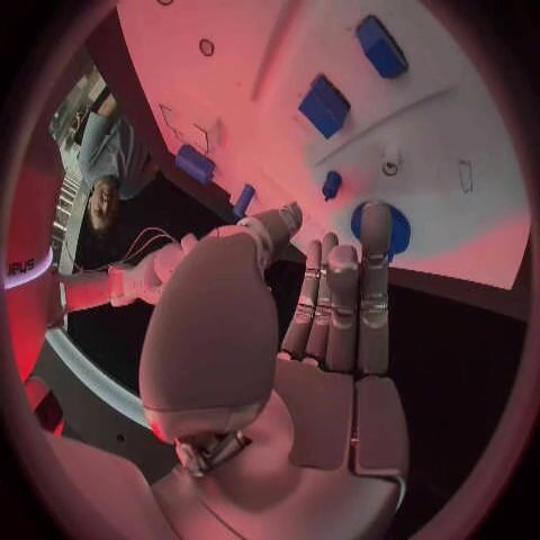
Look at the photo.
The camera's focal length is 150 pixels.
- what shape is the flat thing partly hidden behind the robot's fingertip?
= it's round, like a disc.
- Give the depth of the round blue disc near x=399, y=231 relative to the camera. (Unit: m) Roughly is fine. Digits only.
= 0.10
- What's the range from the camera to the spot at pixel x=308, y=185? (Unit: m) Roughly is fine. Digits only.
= 0.14
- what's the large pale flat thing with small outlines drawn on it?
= a white board or tabletop
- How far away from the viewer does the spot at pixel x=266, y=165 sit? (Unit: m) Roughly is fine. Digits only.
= 0.15
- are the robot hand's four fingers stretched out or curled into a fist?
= they're mostly stretched out, not curled into a fist.
